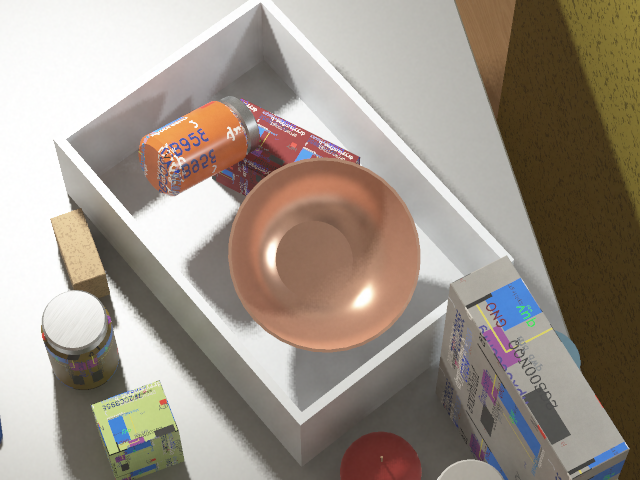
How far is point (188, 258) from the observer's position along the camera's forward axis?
2.131 metres

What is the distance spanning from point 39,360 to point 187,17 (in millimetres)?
412

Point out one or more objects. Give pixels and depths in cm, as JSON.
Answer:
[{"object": "bowl", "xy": [324, 254], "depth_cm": 207.2}, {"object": "jar", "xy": [79, 340], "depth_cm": 198.3}]

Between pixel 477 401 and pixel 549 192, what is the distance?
89.9 cm

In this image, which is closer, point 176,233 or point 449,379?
point 449,379

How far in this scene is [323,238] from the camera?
6.803ft

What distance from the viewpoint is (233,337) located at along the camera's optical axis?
1.969 metres

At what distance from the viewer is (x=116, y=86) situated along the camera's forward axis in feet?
7.268

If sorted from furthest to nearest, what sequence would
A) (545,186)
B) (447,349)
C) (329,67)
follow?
(545,186), (329,67), (447,349)

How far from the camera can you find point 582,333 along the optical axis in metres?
2.799

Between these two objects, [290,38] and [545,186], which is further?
[545,186]

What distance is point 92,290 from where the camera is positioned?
2094 mm

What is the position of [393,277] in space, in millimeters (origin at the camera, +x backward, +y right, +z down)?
(-2057, 71, 36)

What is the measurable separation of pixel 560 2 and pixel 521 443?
0.789 meters

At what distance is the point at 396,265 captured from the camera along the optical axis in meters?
2.057

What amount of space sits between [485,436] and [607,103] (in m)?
0.566

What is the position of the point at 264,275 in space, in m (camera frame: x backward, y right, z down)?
(-2.055, -0.054, 0.034)

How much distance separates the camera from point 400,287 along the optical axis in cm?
204.5
